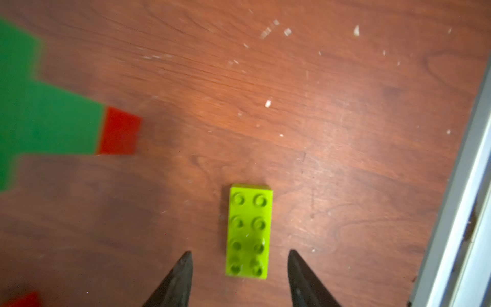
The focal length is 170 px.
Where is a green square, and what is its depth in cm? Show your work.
Location: (251, 198)
Opposite edges: (228, 230), (270, 232)
Apparent span = √((270 − 228)² + (232 − 230)²) = 42 px
Real span ≈ 3.1 cm
Distance from the camera = focal length × real span / apparent span = 170 × 3.1 / 42 = 12.5 cm
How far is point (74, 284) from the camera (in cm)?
16.1
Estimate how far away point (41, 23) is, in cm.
15.3
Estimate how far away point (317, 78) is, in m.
0.140
